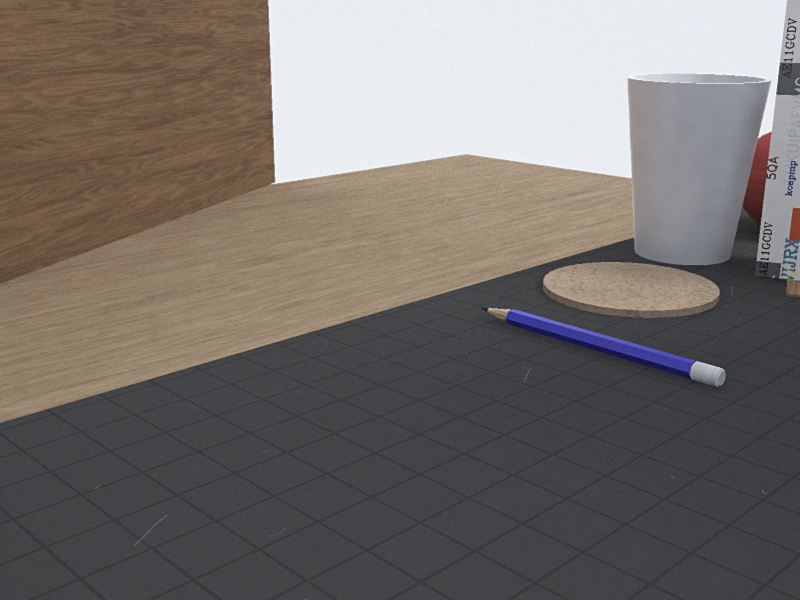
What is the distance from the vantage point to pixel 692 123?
565 mm

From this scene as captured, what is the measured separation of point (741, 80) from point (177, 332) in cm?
275.2

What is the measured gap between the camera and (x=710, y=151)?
1.869 feet

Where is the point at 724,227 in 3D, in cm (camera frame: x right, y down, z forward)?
(20.2, -4.5, 59.4)

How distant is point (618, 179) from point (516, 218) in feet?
4.515

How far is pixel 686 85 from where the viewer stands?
55.8cm

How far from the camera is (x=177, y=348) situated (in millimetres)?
3032

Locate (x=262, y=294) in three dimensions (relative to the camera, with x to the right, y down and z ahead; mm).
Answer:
(-519, -21, 3597)

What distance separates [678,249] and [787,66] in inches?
4.95

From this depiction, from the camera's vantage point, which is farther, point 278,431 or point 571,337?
point 571,337

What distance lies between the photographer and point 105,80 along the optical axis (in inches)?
165.71

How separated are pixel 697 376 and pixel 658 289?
0.131m

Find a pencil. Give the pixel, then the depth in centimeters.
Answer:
[613, 346], 44.0 centimeters

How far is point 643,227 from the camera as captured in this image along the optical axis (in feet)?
2.002

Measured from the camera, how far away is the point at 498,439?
0.359 metres

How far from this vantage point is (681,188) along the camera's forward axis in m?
0.582

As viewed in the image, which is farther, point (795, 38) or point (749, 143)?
point (749, 143)

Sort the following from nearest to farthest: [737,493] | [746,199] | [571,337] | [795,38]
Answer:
[737,493] → [571,337] → [795,38] → [746,199]
